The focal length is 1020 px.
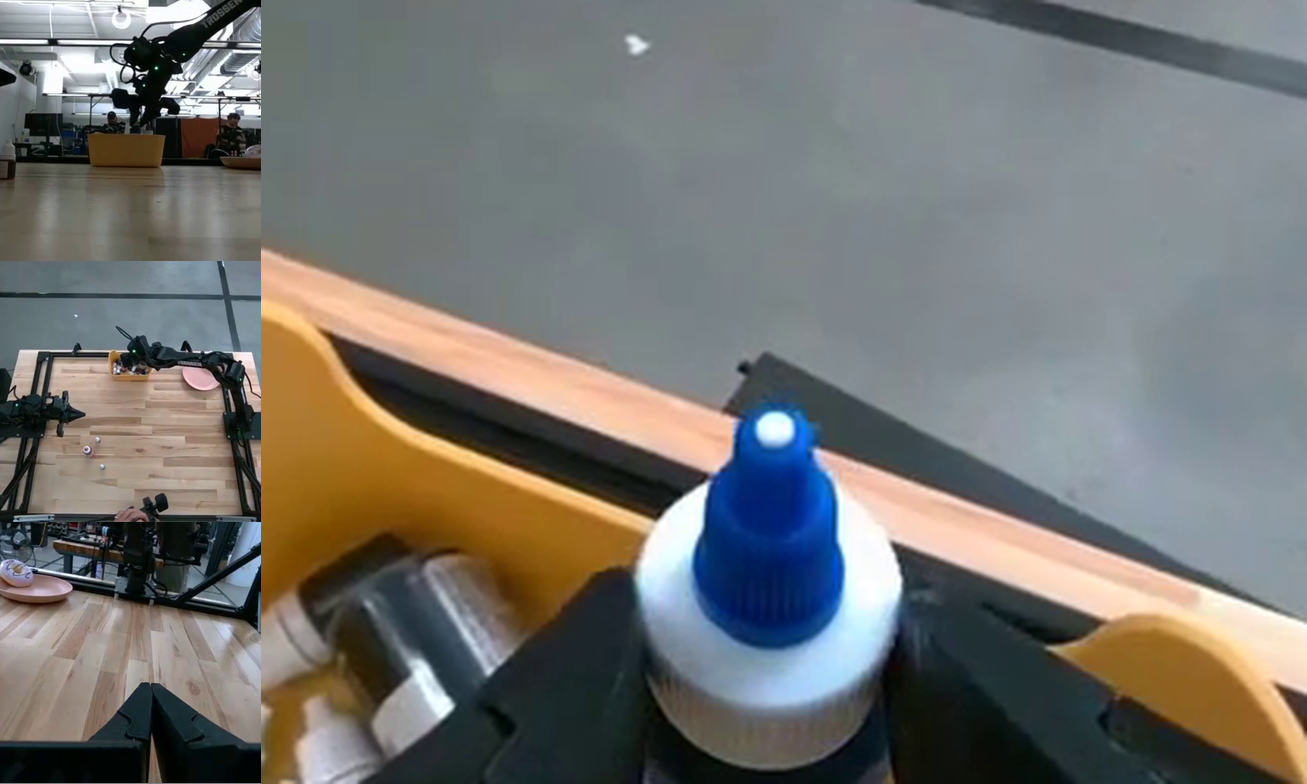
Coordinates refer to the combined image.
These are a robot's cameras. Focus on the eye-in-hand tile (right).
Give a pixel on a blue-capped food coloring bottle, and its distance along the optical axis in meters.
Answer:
(765,651), 0.093 meters

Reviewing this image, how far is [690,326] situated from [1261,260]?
76.5cm

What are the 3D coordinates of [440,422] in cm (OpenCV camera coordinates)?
(-8.2, 0.7, 23.4)

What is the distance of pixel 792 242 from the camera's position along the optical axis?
1395 millimetres

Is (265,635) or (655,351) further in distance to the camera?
(655,351)

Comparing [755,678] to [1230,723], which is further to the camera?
[1230,723]

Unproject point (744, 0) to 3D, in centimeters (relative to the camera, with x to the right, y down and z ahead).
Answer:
(-7.0, -62.4, 164.6)

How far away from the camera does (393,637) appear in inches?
7.22

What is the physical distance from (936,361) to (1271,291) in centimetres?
45.7

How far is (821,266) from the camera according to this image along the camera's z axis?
1.38 meters

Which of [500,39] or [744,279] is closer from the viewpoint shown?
[744,279]

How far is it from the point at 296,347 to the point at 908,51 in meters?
1.54

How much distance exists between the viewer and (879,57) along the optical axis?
159.0 cm

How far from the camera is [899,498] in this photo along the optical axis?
239 millimetres

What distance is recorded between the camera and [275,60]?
153.1 centimetres

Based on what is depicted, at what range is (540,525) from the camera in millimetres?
189

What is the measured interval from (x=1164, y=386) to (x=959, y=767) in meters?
1.31

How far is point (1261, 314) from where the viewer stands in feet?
4.51
